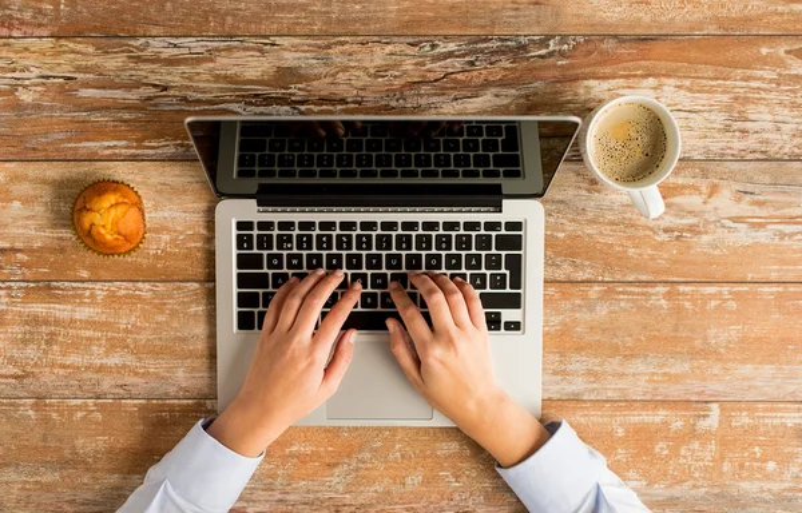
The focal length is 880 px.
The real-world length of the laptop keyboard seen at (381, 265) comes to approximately 27.3 centimeters.
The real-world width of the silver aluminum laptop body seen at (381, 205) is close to 31.4 centimeters.
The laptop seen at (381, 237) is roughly 31.4 centimeters across.
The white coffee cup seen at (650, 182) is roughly 8.7 centimeters across.
